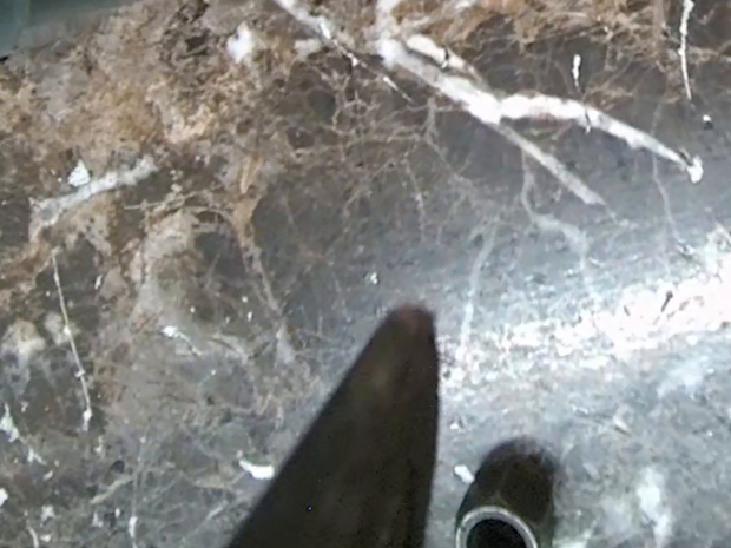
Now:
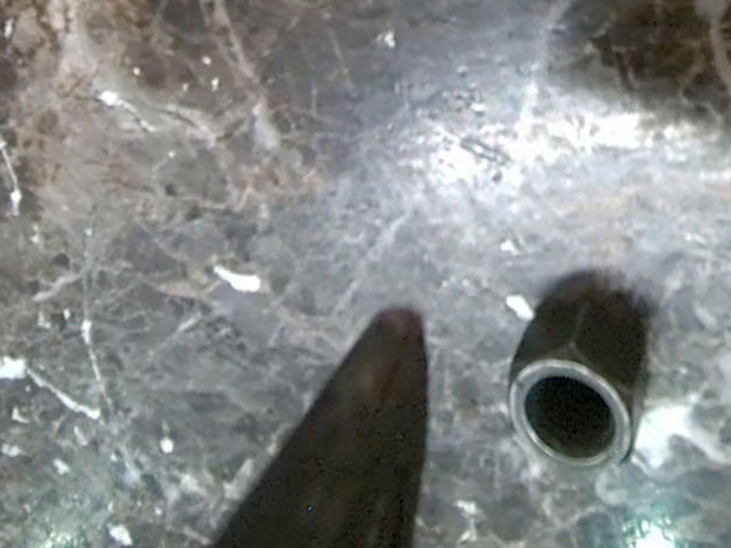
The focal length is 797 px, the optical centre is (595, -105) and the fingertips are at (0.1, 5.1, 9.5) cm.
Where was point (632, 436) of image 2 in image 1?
out of view
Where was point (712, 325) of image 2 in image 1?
[595, 475]
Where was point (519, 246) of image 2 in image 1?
[462, 426]
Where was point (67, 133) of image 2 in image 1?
[134, 360]
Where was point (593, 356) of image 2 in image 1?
[512, 502]
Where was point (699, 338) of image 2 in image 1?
[588, 486]
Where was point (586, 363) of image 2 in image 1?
[507, 507]
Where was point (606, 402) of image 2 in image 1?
[522, 536]
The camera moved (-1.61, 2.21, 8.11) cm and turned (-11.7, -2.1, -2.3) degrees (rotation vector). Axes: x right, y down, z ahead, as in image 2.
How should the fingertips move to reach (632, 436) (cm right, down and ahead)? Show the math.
Match in image 1: out of view, so can't triangulate
Depth ≈ 12.4 cm
Right of the camera ≈ 0.6 cm
Down from the camera ≈ 7.9 cm
Offset = (right, down, depth) - fingertips = (0.6, 7.9, 12.4) - (0.1, 5.1, 9.5) = (0.5, 2.8, 2.9) cm
Between the fingers? no
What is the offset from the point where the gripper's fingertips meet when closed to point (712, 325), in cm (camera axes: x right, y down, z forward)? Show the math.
Match in image 1: (595, 475)
Lens distortion: small
Without the rotation = (595, 475) rotated by (11.7, 2.1, 2.3) degrees = (605, 256)
Disparity in x = 605 - 712 = -107 px
Pixels from centre = 605 - 595 = 10 px
Depth = (focal length * move right - pixels from centre * move ahead) / disparity = (797 * (-1.61) - 10 * 8.11) / (-107) = (-1283.17 - 81.1) / (-107) = -1364.27 / (-107) = 12.8 cm
Right of the camera ≈ 1.9 cm
Down from the camera ≈ 6.5 cm
Offset = (right, down, depth) - fingertips = (1.9, 6.5, 12.8) - (0.1, 5.1, 9.5) = (1.8, 1.4, 3.3) cm
Between the fingers? no
